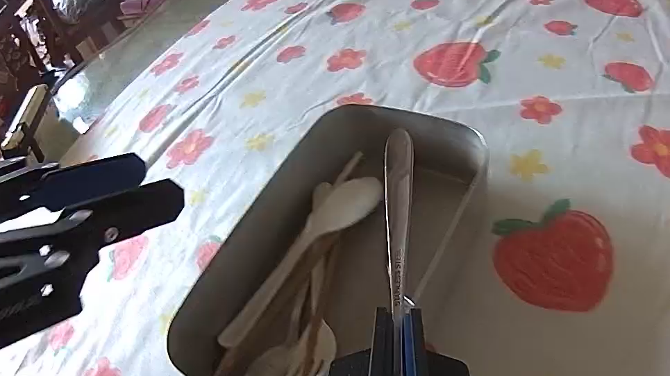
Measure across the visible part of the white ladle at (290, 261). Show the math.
Actual size ≈ 14.5 cm
Edges: (223, 329), (374, 178)
Size in the image = √((374 - 223)² + (329 - 178)²) = 214 px
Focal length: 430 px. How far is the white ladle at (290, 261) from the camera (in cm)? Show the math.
Depth = focal length · actual size / size in the image = 430 · 14.5 / 214 = 29.1 cm
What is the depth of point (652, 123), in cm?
30.9
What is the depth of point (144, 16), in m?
0.71
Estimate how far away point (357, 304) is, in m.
0.26
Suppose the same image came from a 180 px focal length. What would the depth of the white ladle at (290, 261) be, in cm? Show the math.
Depth = focal length · actual size / size in the image = 180 · 14.5 / 214 = 12.2 cm
